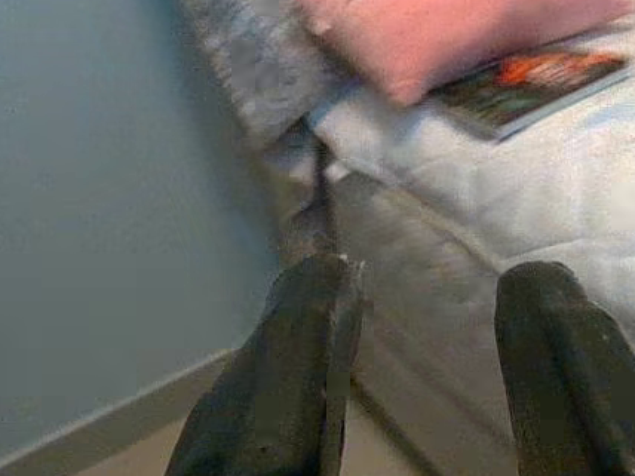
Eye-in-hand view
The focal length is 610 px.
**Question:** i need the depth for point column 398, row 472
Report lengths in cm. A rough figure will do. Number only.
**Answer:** 97

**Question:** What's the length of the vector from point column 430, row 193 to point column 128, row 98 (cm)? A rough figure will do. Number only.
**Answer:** 55

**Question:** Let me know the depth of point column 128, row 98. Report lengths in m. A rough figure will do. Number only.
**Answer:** 0.93

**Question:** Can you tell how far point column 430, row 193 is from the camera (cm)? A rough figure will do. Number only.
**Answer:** 58

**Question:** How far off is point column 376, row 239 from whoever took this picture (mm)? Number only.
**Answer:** 720

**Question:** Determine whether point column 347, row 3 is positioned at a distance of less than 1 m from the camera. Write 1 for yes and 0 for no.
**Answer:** 1

